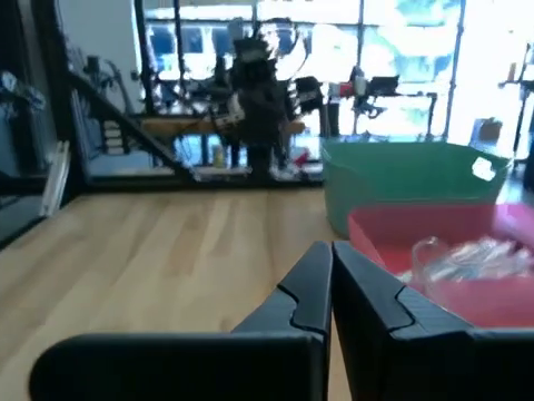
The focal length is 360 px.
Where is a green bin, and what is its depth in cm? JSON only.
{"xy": [385, 172], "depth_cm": 66.8}
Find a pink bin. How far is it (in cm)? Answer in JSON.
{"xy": [531, 301], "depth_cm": 34.5}
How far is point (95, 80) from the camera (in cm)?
171.2
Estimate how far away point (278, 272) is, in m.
0.46
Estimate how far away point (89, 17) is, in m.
3.11
